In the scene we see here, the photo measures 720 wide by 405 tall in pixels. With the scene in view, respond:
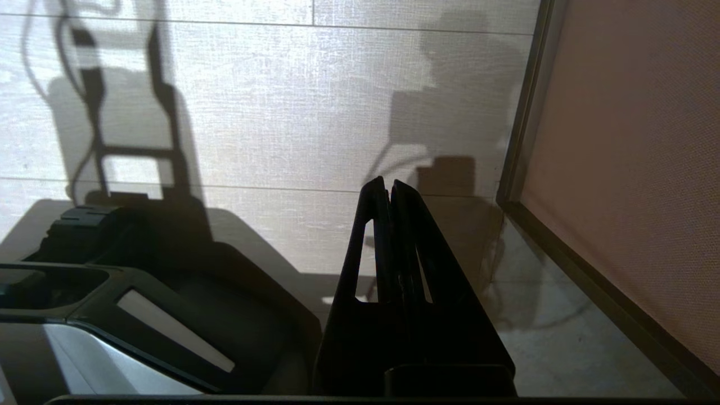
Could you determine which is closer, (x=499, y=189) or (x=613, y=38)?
(x=613, y=38)

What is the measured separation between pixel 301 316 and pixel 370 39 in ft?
1.315

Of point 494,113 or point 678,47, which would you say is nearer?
point 678,47

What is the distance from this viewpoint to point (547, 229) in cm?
37.4

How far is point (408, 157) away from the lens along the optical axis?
46.3cm

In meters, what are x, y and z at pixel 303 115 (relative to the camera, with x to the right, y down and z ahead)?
(-0.071, -0.108, 0.445)

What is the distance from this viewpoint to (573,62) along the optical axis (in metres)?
0.347

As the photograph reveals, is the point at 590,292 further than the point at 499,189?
No

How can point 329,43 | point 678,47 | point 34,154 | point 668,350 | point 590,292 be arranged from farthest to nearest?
1. point 34,154
2. point 329,43
3. point 590,292
4. point 678,47
5. point 668,350

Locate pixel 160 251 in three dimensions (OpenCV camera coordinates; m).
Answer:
(-0.286, 0.069, 0.514)

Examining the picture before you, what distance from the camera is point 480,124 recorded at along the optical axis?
0.446 m

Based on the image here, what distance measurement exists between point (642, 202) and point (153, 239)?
548 mm

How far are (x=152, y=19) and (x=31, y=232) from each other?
35.4 cm

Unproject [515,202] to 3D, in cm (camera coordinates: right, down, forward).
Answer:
(18.8, -0.1, 44.3)

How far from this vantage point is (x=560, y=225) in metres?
0.354

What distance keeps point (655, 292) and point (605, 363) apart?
1.441 ft

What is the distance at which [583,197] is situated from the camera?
323 millimetres

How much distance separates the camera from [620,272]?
27.4 centimetres

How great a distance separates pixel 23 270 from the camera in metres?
0.304

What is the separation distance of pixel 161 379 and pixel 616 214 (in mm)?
380

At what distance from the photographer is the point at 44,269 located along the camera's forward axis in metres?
0.313

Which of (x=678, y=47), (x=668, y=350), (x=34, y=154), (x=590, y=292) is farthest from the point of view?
(x=34, y=154)

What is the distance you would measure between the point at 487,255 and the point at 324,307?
25.4 centimetres
